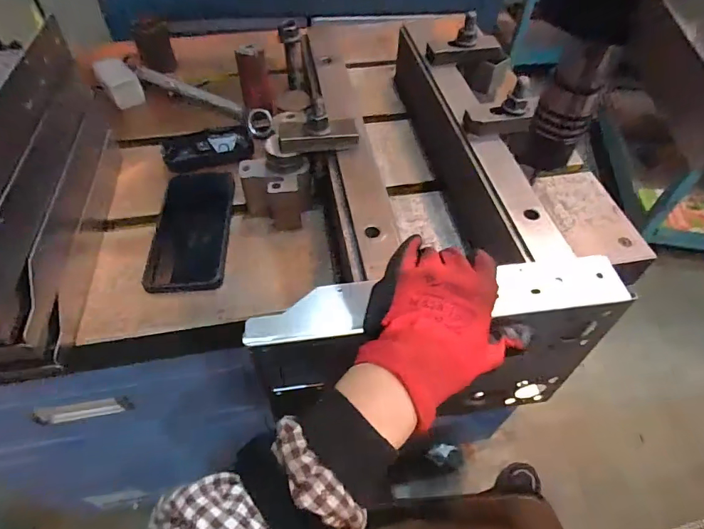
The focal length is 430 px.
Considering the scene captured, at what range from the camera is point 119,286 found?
17.44 inches

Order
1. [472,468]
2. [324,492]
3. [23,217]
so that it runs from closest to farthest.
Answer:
[324,492]
[23,217]
[472,468]

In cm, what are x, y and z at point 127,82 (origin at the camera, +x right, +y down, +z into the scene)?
(-33.0, -26.8, 63.3)

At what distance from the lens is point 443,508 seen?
53.4cm

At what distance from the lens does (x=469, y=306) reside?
0.981ft

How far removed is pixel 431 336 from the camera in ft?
0.93

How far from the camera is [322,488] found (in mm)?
227

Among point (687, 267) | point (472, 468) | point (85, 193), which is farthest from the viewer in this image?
point (687, 267)

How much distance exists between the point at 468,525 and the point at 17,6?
41.30 inches

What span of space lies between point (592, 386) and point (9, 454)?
1638 millimetres

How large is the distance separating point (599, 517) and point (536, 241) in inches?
41.44

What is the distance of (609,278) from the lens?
0.35 meters

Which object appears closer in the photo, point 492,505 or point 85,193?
point 85,193

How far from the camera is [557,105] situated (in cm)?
25.9

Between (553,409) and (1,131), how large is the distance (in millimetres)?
1280

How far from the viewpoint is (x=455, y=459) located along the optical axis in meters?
1.06

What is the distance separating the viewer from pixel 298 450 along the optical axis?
0.24 m

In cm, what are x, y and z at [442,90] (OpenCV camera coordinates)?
(10.9, -21.0, 52.0)

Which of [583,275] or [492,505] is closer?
[583,275]

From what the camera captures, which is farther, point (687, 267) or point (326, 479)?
point (687, 267)

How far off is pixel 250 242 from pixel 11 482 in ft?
4.26

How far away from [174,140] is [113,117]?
15.1 centimetres

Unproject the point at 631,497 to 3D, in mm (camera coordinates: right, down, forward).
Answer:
(691, 577, 1067)
